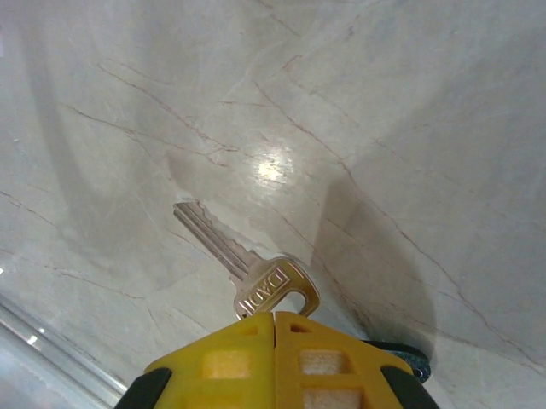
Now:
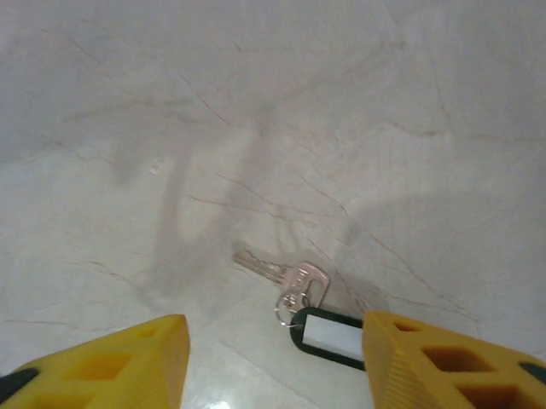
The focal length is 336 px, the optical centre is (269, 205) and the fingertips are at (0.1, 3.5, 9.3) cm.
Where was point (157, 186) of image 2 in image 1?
[16, 83]
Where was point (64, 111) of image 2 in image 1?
out of view
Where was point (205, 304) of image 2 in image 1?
[148, 267]
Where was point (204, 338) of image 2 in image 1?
[157, 302]
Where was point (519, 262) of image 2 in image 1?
out of view
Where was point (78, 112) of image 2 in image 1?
out of view
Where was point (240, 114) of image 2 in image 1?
out of view
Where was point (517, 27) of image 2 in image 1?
out of view
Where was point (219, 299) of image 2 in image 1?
[164, 266]
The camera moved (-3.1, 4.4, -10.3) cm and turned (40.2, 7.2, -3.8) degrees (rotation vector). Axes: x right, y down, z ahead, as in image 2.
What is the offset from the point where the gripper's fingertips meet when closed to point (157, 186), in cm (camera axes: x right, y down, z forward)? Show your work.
Match in image 1: (16, 83)
Lens distortion: small
With the camera's turn undone = (16, 83) rotated by (-40.2, -7.2, 3.8) degrees = (-51, 309)
Shift in x = -51 - 157 = -208 px
Pixels from centre = -51 - 269 = -320 px
Depth = (focal length * move right - pixels from centre * move ahead) / shift = (336 * (-3.1) - (-320) * (-10.3)) / (-208) = (-1041.6 - 3296) / (-208) = -4337.6 / (-208) = 20.9 cm
Right of the camera = (x - centre x) * depth / focal length = (157 - 269) * 20.9 / 336 = -7.0 cm
Down from the camera = (y - centre y) * depth / focal length = (186 - 205) * 20.9 / 336 = -1.2 cm
From the fingertips = (right, down, depth) - fingertips = (-7.0, -1.2, 20.9) - (0.1, 3.5, 9.3) = (-7.1, -4.7, 11.6) cm
Between the fingers? no
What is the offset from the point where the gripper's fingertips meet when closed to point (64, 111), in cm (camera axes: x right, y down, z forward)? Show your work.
Match in image 1: out of view, so can't triangulate
Estimated depth: about 24.8 cm
Right of the camera: about -15.3 cm
Down from the camera: about -7.1 cm
From the fingertips = (right, down, depth) - fingertips = (-15.3, -7.1, 24.8) - (0.1, 3.5, 9.3) = (-15.4, -10.6, 15.5) cm
Between the fingers? no
